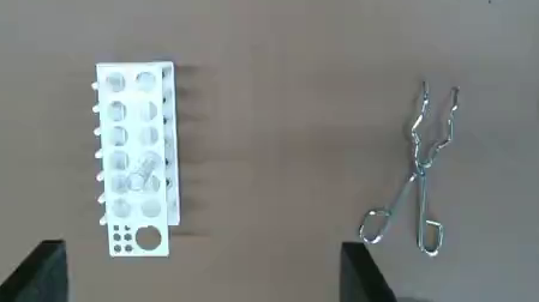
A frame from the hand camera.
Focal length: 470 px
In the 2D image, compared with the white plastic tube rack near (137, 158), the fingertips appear lower.
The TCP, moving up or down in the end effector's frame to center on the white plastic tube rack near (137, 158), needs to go 6.5 cm down.
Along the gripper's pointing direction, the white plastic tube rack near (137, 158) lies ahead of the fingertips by 36.3 cm.
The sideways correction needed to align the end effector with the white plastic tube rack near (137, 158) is 10.4 cm left.
